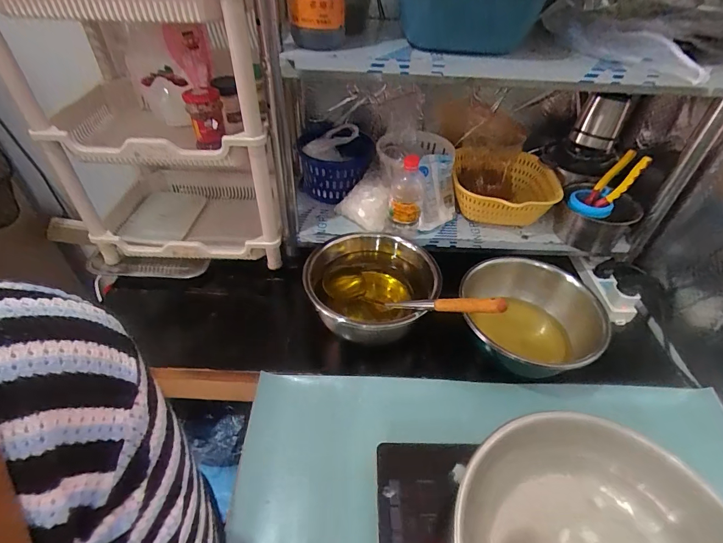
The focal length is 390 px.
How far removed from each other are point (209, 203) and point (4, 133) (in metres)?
0.493

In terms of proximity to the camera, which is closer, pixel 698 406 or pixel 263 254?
pixel 698 406

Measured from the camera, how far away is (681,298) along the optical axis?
0.780 metres

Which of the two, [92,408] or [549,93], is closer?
[92,408]

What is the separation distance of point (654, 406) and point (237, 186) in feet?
3.370

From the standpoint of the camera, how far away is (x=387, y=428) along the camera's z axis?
65.0 cm

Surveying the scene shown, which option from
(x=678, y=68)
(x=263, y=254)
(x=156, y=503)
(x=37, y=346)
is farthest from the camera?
(x=263, y=254)

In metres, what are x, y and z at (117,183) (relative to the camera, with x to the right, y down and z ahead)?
(-0.475, -0.171, 0.768)

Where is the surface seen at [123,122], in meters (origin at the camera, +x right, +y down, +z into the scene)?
(-0.533, -0.333, 0.884)

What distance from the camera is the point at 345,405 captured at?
65.4 cm

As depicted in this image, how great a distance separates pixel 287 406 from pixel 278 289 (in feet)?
0.996

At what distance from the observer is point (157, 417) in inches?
7.71

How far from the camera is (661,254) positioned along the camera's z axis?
0.876m

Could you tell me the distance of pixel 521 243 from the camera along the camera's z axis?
0.869 m

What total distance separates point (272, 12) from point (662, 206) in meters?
0.819

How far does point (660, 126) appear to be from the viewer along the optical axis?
87.9 centimetres

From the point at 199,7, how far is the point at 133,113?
0.457m

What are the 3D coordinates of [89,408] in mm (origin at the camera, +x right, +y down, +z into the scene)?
(-111, 55, 160)

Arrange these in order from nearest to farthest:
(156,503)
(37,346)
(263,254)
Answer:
(37,346)
(156,503)
(263,254)

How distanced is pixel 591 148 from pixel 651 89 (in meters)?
0.239

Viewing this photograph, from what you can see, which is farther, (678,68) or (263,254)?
(263,254)

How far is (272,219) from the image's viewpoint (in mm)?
847

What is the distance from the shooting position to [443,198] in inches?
34.51
